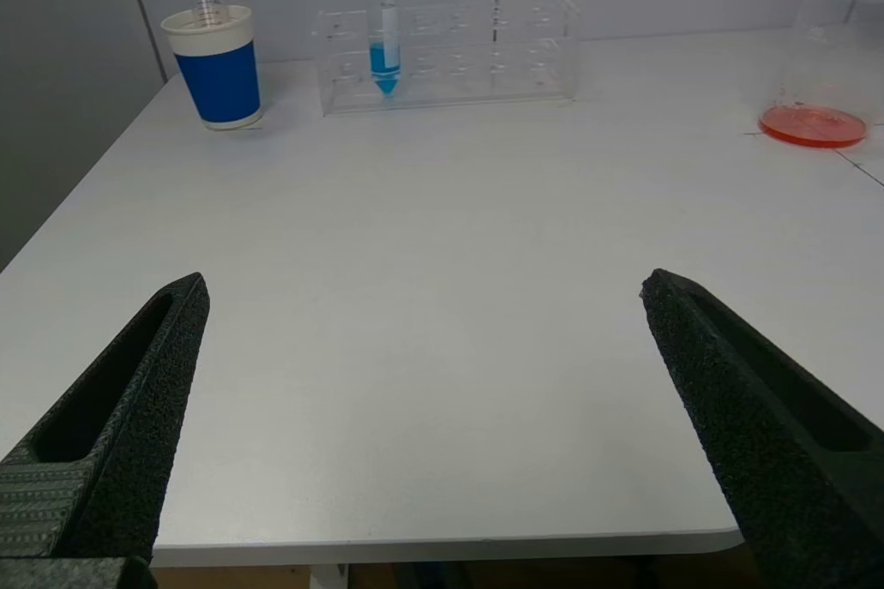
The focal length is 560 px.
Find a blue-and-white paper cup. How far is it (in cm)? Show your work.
Location: (213, 48)
Opposite edges: (181, 73), (256, 64)
Span in the image = √((256 − 181)² + (73 − 64)²) = 76 px
Physical span ≈ 6.5 cm
Depth = focal length × physical span / span in the image = 560 × 6.5 / 76 = 47.9 cm
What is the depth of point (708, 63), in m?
0.553
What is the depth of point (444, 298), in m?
0.317
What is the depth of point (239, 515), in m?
0.228
